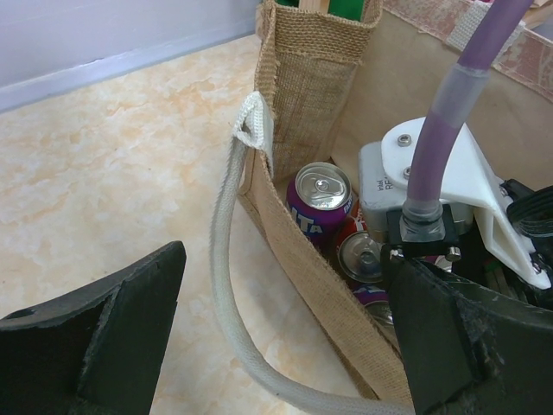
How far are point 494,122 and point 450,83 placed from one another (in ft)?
0.696

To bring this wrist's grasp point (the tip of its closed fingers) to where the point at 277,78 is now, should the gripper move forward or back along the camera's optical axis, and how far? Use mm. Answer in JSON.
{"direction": "forward", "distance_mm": 104}

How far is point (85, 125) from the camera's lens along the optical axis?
471 millimetres

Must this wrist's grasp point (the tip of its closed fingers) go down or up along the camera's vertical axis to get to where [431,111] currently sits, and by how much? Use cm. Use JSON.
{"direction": "up", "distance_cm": 4.6}

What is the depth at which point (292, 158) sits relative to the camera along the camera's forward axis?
358mm

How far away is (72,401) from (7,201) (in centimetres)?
44.1

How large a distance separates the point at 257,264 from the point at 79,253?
20.4 centimetres

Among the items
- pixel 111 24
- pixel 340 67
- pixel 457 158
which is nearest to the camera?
pixel 457 158

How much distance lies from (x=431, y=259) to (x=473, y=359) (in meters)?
0.048

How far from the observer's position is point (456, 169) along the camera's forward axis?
115 millimetres

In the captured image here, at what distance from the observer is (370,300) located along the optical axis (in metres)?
0.308

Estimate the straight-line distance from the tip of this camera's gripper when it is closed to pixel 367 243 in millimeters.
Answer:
179

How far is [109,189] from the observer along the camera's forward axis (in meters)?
0.426

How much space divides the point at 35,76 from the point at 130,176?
23.8 cm

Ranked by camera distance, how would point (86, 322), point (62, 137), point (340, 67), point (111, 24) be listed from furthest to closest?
point (111, 24) > point (62, 137) > point (340, 67) > point (86, 322)

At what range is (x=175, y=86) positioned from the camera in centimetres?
52.2

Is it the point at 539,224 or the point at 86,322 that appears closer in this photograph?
the point at 86,322

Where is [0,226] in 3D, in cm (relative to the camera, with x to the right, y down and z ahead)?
(-32.7, 2.2, 38.9)

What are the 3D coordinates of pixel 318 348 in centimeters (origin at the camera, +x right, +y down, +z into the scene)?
(4.0, 14.9, 35.7)

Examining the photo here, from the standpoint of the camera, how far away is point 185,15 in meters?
0.550

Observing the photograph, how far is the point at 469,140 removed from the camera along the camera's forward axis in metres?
0.121

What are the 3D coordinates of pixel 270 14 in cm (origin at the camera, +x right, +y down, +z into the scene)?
(-0.6, -11.8, 20.4)

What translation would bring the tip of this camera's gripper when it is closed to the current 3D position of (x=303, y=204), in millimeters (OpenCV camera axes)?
(20, -22, 162)

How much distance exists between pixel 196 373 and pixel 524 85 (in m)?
0.370

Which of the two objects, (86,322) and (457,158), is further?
(457,158)

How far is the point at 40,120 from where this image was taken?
0.468 metres

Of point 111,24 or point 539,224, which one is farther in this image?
point 111,24
